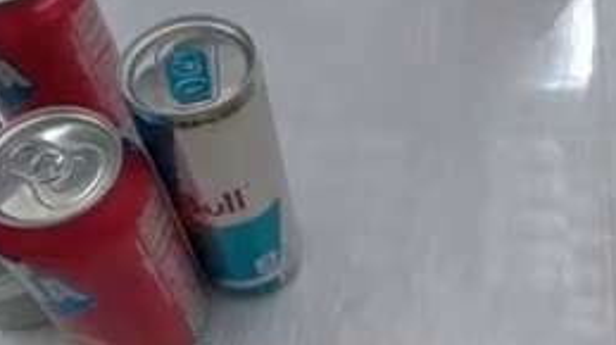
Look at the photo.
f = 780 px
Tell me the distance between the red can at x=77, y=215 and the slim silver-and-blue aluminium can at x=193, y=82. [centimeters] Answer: That's roughly 6.3 cm.
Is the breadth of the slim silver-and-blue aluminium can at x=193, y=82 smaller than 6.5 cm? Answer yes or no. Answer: yes
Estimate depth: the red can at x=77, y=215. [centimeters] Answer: 26.1 cm, roughly.
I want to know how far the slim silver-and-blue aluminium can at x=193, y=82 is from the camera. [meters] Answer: Approximately 0.279 m.
